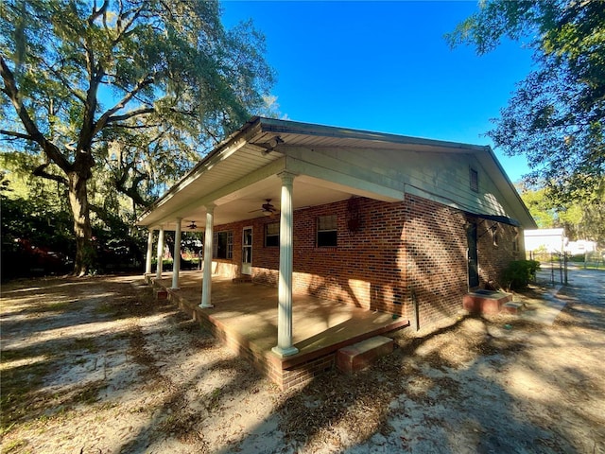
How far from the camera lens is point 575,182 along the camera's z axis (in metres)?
9.04

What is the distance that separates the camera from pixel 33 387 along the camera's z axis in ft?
10.5

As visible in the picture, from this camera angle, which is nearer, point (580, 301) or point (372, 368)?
point (372, 368)

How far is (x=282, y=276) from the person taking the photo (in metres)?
3.39

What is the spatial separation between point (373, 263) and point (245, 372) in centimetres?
342

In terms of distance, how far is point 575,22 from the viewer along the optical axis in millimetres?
6578

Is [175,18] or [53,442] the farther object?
[175,18]

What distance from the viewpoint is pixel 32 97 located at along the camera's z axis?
11.2m

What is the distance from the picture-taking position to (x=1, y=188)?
1206 cm

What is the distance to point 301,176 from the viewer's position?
364 cm

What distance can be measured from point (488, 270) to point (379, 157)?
6.51 metres

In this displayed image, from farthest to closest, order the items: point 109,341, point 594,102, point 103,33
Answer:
point 103,33, point 594,102, point 109,341

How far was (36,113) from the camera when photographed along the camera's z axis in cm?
1224

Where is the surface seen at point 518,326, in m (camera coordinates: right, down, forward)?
(4.54, 2.09, 5.46)

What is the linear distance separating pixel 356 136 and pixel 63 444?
4517 millimetres

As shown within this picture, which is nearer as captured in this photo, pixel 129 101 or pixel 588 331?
pixel 588 331

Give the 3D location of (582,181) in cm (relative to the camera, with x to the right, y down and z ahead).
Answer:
(963, -157, 893)

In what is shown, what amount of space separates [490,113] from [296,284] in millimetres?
9716

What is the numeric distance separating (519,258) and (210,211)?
1319 cm

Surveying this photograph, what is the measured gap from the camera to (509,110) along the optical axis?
9.12 m

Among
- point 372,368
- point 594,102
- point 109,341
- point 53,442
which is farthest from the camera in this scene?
point 594,102

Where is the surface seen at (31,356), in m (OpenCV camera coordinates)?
(-4.25, 2.02, 4.08)

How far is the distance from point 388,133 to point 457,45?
713 centimetres
